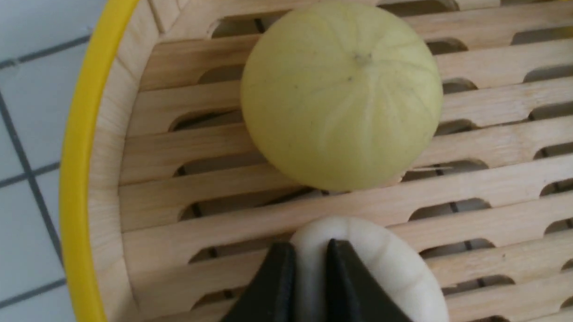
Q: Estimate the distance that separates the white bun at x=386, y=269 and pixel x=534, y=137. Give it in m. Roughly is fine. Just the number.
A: 0.07
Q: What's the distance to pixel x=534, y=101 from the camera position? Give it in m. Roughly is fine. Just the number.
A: 0.14
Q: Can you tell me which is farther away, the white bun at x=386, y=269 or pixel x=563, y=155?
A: pixel x=563, y=155
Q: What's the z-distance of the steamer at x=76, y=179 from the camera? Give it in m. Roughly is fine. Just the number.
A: 0.09
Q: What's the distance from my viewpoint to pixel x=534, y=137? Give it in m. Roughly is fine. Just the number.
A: 0.14
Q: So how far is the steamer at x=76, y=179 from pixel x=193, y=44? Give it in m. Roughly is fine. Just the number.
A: 0.05
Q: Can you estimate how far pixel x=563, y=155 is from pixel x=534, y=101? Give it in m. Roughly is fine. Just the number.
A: 0.02
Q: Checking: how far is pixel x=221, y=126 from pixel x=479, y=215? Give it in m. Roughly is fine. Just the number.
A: 0.09
